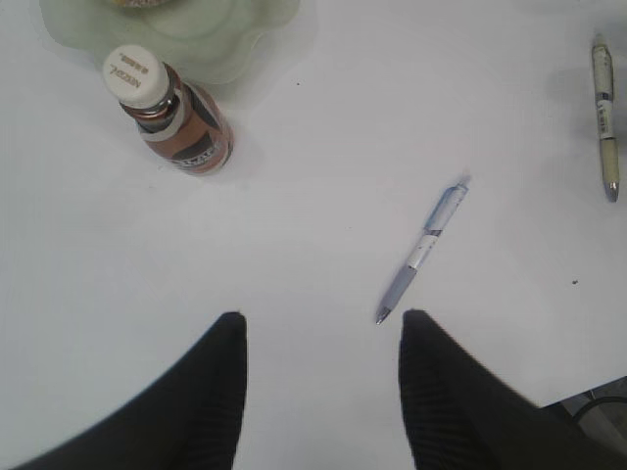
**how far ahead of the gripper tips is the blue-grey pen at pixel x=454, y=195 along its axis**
29.2 cm

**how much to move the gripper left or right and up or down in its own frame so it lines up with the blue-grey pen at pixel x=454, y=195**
Right: 11.5 cm; down: 5.6 cm

